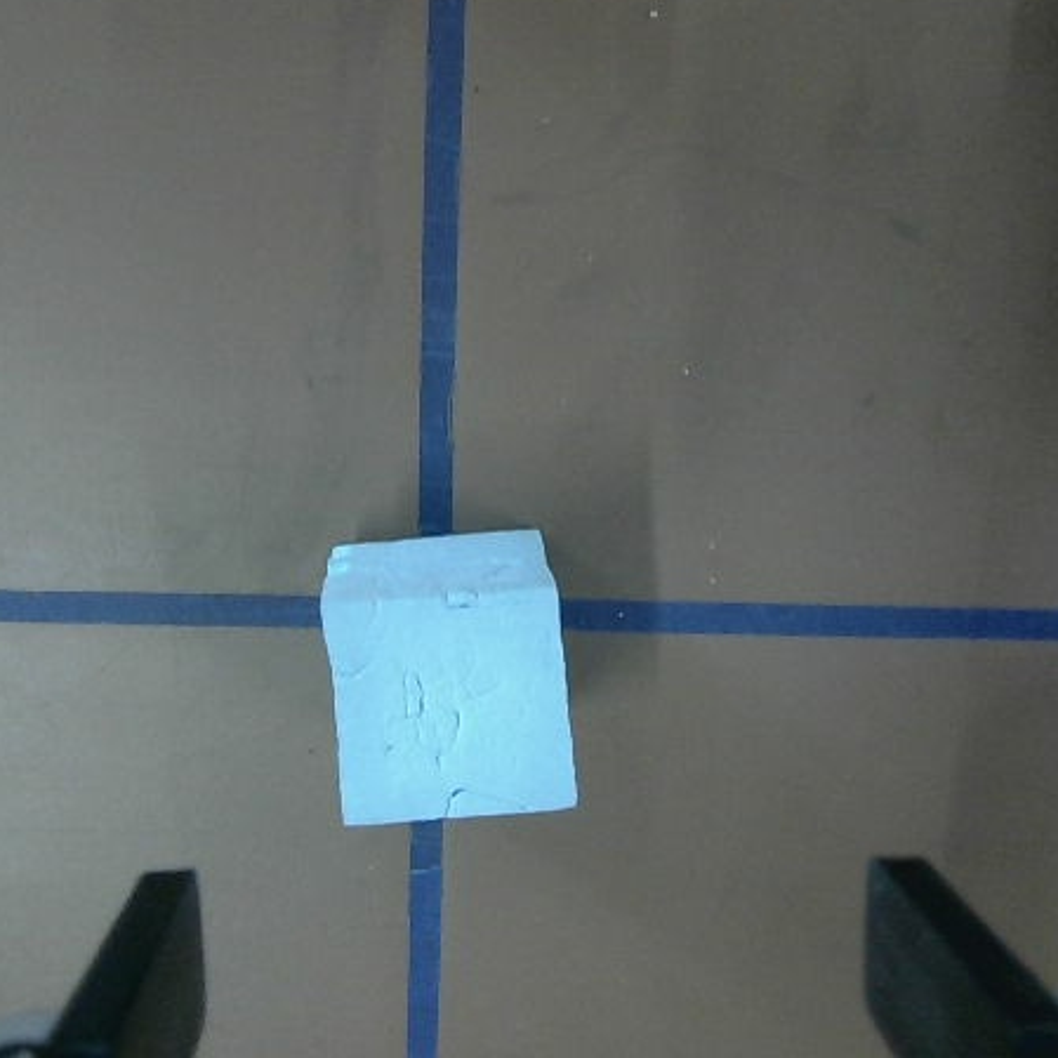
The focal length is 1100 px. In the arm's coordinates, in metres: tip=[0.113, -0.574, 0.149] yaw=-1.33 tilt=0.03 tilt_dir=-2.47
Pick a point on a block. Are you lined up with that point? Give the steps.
Block: at (444, 627)
Where the gripper would land: (489, 670)
Gap right in the picture ~ -0.011 m
Gap up in the picture ~ 0.011 m
Picture right, in the arm's axes = (cos(yaw), sin(yaw)) = (cos(-1.33), sin(-1.33)) = (0.238, -0.971)
Picture up, in the arm's axes = (-sin(yaw), cos(yaw)) = (0.971, 0.238)
Move = gap right * picture right + gap up * picture up = -0.011 * (0.238, -0.971) + 0.011 * (0.971, 0.238) = (0.008, 0.013) m
New position = tip + move = (0.113, -0.574) + (0.008, 0.013) = (0.121, -0.561) m
Distance to move = sqrt(0.008**2 + 0.013**2) = 0.015 m
Lined up (within 0.02 m)? 0.015 < 0.02, so yes
